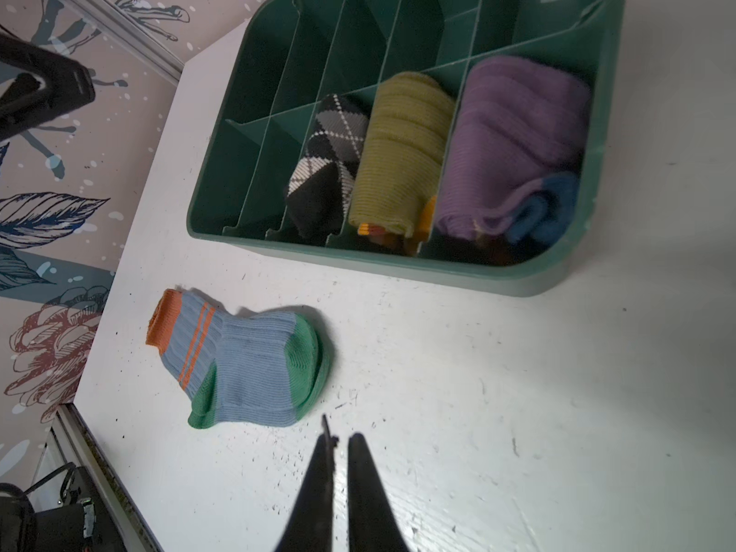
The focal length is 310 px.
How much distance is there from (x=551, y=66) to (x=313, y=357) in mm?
224

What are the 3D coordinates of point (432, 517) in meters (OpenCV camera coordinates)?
(0.037, 0.136, 0.191)

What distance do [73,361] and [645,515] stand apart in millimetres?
858

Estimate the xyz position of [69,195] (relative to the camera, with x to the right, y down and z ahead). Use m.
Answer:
(-0.595, -0.150, 0.557)

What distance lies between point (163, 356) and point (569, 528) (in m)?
0.432

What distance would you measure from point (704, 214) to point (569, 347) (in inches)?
3.29

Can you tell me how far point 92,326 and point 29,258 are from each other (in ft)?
0.541

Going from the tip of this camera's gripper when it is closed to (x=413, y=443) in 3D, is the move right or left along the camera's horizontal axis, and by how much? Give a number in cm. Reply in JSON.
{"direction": "right", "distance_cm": 3.9}

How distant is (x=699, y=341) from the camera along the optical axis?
154mm

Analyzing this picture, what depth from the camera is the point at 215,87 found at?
520 millimetres

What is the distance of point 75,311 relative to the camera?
58.3 centimetres

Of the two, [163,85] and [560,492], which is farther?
[163,85]

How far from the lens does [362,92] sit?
0.206m

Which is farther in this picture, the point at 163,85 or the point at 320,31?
the point at 163,85

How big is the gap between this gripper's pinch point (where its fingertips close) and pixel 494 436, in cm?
12.7

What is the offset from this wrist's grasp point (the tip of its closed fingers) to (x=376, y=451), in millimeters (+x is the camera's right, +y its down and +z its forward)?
(15, 65, 124)

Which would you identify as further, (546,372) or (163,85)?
(163,85)

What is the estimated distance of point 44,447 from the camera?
1.849ft

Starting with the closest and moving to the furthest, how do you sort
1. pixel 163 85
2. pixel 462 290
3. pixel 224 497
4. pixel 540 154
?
pixel 540 154 < pixel 462 290 < pixel 224 497 < pixel 163 85

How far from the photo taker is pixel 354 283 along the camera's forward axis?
26.3 centimetres

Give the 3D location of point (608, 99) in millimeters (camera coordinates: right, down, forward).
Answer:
(85, -59, 117)

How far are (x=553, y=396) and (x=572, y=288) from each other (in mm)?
56

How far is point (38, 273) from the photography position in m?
0.531

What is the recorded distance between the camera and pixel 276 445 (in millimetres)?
265

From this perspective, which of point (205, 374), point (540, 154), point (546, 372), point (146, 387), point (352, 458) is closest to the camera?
point (352, 458)

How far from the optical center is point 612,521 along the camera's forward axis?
0.506 feet

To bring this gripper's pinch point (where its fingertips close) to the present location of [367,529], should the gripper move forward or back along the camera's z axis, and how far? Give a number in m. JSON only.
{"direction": "back", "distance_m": 0.034}
